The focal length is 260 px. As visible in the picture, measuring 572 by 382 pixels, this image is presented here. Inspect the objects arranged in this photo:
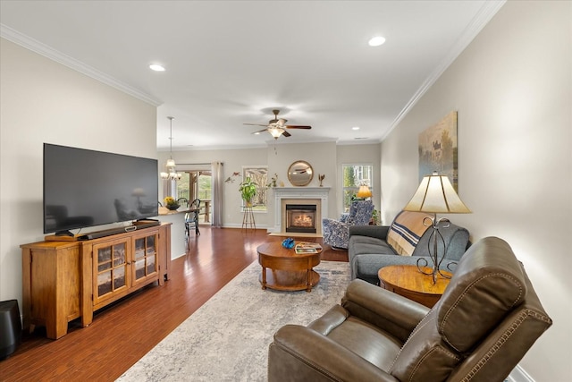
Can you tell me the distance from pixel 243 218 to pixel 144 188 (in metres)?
5.31

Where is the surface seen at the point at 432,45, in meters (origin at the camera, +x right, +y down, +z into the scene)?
(1.44, -1.44, 2.58)

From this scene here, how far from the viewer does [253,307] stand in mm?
2846

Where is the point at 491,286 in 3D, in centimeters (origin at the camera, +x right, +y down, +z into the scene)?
(62, 29, 79)

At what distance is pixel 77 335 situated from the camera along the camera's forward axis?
236 cm

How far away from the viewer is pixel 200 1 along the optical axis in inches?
77.0

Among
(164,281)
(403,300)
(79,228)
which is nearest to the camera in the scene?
(403,300)

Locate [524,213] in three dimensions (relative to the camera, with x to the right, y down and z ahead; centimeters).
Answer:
(154, 14, 170)

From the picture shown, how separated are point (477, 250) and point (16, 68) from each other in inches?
148

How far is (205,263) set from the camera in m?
4.53

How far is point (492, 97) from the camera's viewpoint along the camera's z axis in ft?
6.70

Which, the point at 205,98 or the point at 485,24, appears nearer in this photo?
the point at 485,24

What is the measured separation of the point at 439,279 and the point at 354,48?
2.24m

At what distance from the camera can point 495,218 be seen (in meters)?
2.01

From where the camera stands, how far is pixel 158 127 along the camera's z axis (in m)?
5.88

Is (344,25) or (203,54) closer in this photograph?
(344,25)

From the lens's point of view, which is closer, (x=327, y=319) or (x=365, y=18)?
(x=327, y=319)

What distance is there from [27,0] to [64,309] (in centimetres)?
250

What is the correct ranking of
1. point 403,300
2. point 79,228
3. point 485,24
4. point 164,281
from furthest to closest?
point 164,281
point 79,228
point 485,24
point 403,300

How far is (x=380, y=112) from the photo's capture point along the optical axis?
4848 mm

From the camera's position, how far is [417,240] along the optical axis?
2.91m

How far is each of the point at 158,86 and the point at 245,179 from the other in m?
5.15

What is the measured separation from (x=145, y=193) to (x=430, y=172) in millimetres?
3652
